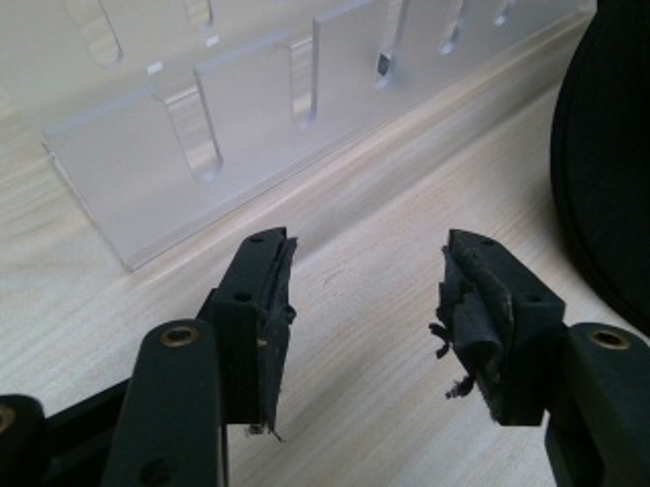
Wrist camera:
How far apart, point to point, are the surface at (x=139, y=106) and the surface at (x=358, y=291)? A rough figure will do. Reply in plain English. 93 mm or so.
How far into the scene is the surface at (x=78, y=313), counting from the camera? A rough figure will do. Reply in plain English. About 146 mm.
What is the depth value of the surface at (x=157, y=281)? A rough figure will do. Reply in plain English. 154 mm from the camera.
